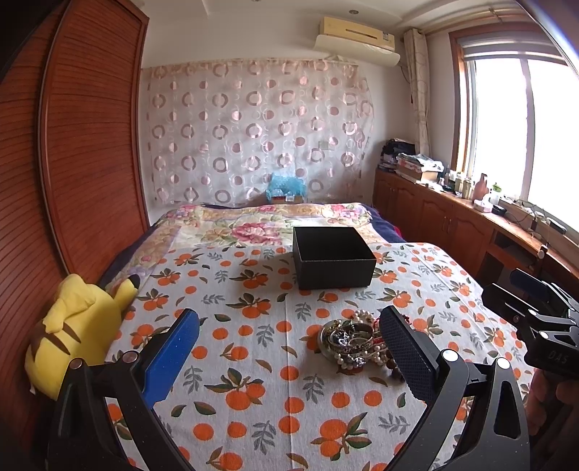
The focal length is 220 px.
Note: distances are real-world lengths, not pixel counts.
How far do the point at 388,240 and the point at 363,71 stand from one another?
1.812 metres

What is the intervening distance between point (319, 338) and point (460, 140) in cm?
212.4

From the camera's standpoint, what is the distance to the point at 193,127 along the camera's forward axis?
173.2cm

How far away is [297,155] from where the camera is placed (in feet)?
6.739

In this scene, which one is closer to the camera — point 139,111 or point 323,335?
point 323,335

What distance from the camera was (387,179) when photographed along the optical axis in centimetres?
201.1

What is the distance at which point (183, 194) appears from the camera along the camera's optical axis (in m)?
2.016

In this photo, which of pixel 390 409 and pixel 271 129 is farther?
pixel 271 129

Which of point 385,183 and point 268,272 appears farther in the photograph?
point 385,183

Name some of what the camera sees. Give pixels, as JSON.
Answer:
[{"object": "wardrobe", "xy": [83, 152]}, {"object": "stuffed toy", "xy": [78, 333]}]

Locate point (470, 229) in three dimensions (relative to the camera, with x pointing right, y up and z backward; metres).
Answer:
(1.159, 0.106, -1.071)

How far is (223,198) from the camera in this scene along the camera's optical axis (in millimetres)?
2107

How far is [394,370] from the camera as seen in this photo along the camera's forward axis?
22.0 cm

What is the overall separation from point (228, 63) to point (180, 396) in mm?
2310

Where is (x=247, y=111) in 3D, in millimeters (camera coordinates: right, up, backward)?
(-386, 1241, -1755)

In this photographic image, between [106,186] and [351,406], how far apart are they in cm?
115.9

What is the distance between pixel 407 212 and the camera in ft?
5.758

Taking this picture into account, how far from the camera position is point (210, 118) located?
172.2cm
